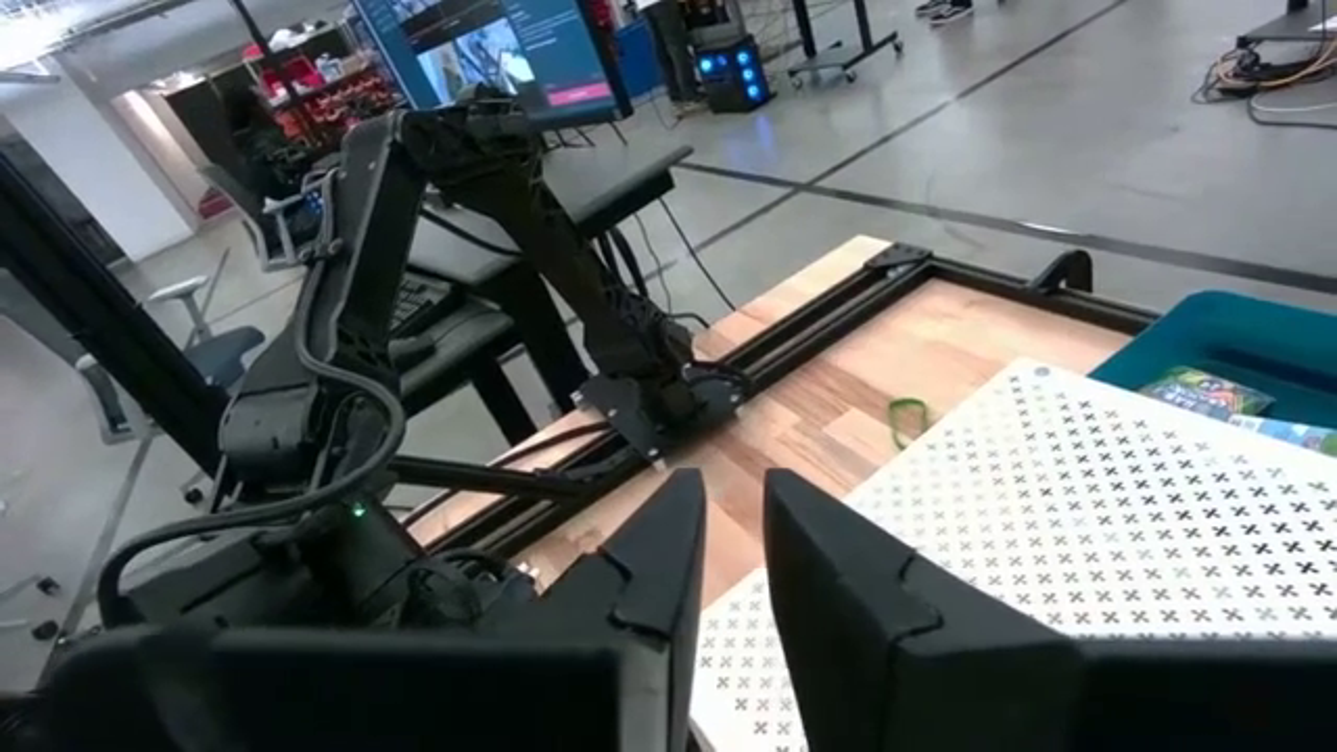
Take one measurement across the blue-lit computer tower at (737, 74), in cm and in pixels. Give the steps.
Actual size ≈ 47.8 cm
Edge pixels: (702, 85), (760, 68)
Apparent size = √((760 − 702)² + (85 − 68)²) = 60 px
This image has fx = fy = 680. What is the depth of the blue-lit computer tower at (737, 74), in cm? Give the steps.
Distance = focal length × actual size ÷ apparent size = 680 × 47.8 ÷ 60 = 541.7 cm
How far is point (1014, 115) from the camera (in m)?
3.460
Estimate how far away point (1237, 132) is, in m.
2.613
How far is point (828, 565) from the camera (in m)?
0.073
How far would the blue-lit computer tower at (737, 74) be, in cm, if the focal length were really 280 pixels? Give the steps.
Distance = focal length × actual size ÷ apparent size = 280 × 47.8 ÷ 60 = 223.1 cm
